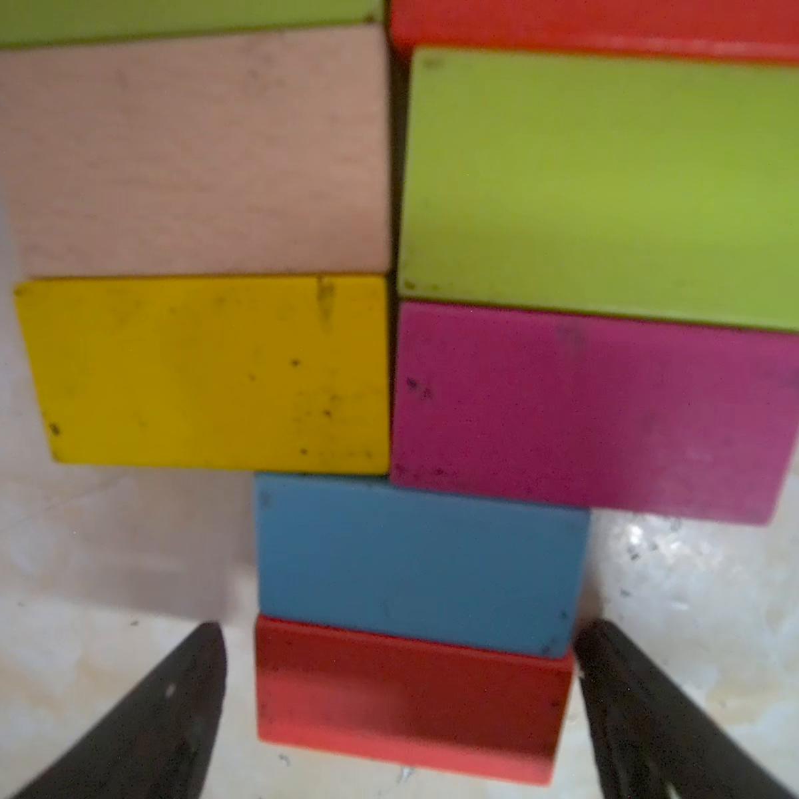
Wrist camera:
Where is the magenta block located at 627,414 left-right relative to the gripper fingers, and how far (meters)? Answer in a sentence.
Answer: The horizontal offset in the image from the tool tip to the magenta block located at 627,414 is 0.034 meters to the right.
